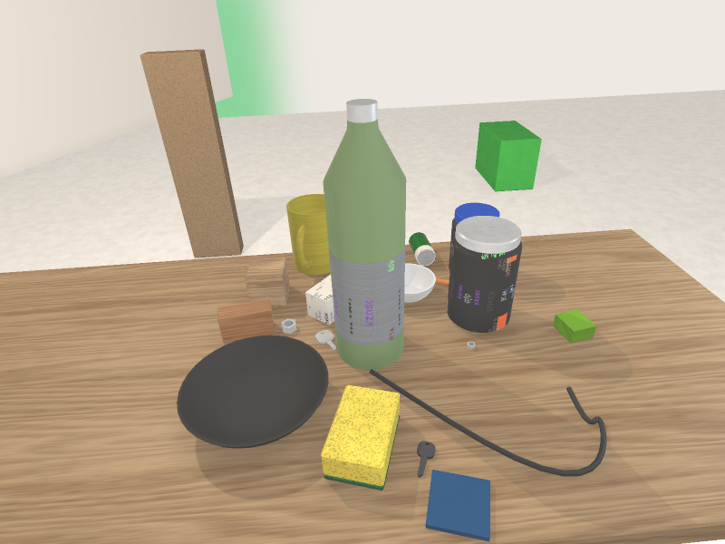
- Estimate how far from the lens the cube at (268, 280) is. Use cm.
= 66.5
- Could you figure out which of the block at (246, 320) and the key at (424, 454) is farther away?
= block
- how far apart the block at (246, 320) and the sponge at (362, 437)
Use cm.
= 25.0
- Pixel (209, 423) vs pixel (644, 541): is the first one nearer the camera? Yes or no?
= No.
